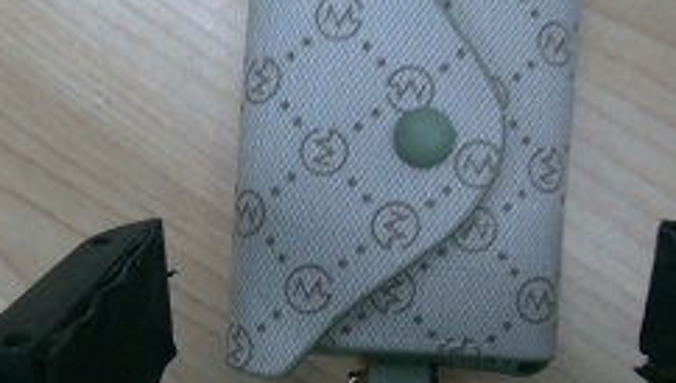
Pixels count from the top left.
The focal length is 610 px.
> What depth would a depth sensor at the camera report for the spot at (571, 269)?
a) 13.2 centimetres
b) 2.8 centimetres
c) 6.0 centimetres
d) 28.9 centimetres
a
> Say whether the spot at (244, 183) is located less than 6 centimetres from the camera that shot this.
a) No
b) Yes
a
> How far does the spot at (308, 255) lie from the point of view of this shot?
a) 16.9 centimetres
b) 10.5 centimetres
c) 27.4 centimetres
b
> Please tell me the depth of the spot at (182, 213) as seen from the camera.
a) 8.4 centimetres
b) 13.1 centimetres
b
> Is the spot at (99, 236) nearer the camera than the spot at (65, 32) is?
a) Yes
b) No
a
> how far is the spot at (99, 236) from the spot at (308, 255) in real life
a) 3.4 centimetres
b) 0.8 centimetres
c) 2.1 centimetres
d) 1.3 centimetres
a
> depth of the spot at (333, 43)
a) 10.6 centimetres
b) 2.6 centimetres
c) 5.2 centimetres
a
